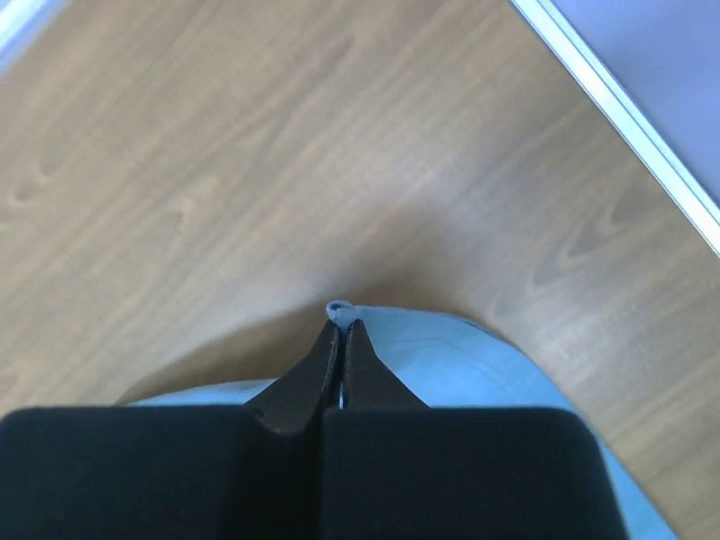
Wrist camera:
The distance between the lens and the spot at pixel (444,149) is 235 millimeters.
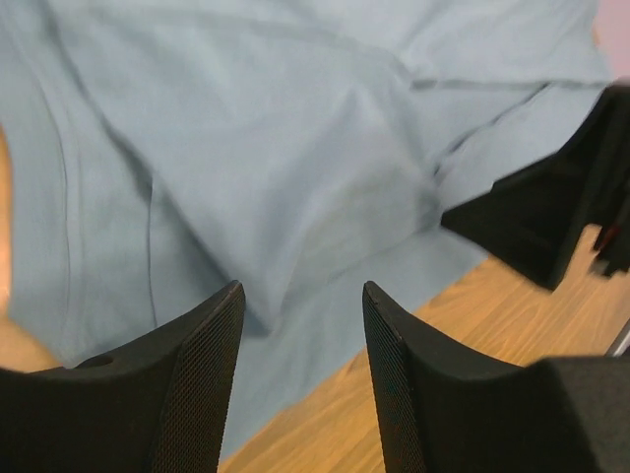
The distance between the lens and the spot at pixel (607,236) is 193 millimeters.
